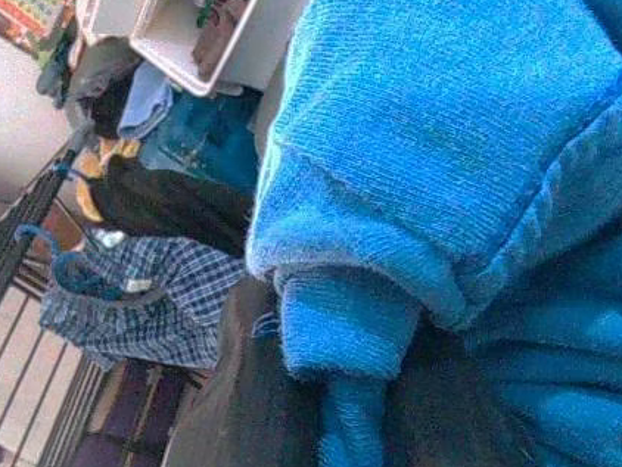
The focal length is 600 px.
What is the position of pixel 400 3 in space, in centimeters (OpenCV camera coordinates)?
(1.0, -2.7, 7.1)

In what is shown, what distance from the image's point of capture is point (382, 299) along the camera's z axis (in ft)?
0.22

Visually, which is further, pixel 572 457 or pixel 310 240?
pixel 572 457

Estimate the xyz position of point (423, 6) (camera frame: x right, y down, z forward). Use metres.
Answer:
(0.013, -0.026, 0.070)

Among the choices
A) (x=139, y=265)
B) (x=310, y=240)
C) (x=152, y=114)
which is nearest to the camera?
(x=310, y=240)

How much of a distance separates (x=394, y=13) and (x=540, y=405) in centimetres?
5.9

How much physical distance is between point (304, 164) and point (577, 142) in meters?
0.03

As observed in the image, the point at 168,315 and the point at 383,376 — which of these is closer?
the point at 383,376

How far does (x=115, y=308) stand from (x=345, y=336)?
91.3 cm

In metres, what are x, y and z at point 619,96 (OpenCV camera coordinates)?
(0.035, -0.016, 0.070)

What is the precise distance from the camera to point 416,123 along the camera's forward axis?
67 millimetres

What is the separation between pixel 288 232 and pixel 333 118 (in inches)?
0.54

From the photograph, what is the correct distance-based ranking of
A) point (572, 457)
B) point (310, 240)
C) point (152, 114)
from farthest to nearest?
point (152, 114)
point (572, 457)
point (310, 240)

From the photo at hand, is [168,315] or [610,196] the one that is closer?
[610,196]

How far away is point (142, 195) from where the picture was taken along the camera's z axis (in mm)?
912

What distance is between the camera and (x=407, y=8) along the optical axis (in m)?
0.07

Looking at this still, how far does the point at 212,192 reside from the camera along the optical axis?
2.943ft

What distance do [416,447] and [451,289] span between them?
0.057 feet

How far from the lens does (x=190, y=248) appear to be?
863 millimetres

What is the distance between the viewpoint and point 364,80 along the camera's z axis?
0.07 metres

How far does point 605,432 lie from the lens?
85mm

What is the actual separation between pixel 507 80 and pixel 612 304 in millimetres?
40

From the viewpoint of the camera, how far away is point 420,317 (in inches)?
2.83
